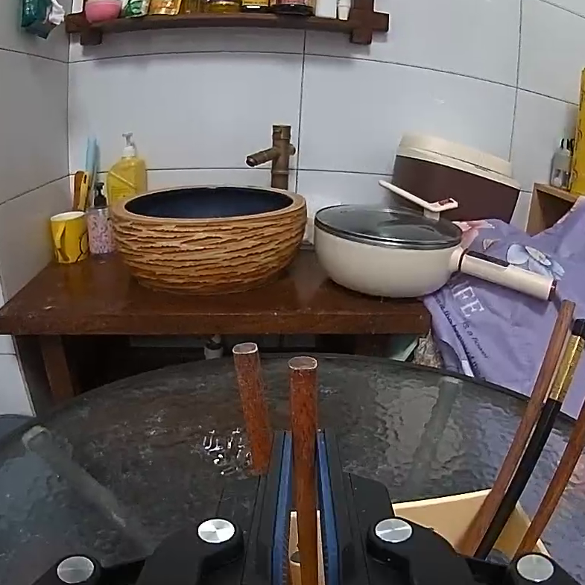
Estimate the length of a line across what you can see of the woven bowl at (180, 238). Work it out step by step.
True span ≈ 34.2 cm
Edges: (115, 240), (301, 240)
Span in pixels = 301 − 115 = 186 px
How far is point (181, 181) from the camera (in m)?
1.084
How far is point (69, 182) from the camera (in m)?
1.029
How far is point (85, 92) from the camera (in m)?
0.948
